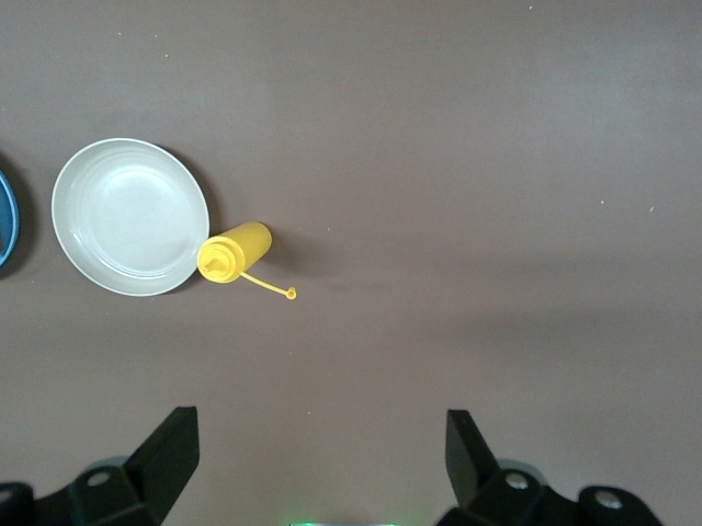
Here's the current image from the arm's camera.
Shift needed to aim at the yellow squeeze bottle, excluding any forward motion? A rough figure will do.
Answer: left 11 cm; up 4 cm
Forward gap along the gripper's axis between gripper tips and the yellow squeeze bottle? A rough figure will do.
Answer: 24 cm
